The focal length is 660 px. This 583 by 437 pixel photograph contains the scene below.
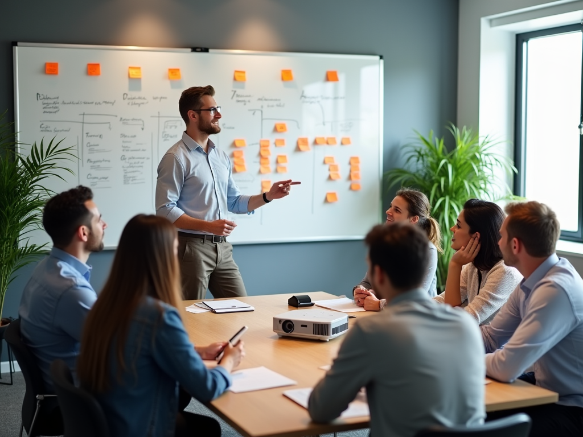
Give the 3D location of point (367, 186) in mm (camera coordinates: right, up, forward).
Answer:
(612, 259, 5309)

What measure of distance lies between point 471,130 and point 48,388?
13.7 feet

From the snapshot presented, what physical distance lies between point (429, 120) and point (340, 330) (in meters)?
3.34

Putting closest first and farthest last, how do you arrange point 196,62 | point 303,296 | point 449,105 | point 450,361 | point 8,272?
point 450,361
point 303,296
point 8,272
point 196,62
point 449,105

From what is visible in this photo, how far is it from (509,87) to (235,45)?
91.8 inches

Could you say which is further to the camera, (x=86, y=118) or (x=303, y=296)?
(x=86, y=118)

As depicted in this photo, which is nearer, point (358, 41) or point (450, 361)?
point (450, 361)

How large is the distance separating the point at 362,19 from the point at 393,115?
803mm

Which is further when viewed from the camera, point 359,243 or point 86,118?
point 359,243

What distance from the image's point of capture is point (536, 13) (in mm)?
4973

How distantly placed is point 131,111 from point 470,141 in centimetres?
257

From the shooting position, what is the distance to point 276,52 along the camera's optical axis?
4.95 m

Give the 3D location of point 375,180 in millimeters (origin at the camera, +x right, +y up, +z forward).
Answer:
(679, 306, 5332)

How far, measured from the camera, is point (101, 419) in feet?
5.59

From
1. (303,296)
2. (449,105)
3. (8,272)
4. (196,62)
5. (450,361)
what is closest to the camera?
(450,361)

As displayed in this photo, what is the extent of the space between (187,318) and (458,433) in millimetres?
1624

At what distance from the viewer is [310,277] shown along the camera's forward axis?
17.1 feet

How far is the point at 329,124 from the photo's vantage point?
16.9ft

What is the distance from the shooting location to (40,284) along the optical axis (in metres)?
2.14

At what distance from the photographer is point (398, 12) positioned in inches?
211

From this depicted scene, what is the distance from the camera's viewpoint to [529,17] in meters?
5.02

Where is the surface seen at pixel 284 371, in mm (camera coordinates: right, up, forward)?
(-21, -496, 2131)

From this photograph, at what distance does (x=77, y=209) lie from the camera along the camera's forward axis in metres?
2.20
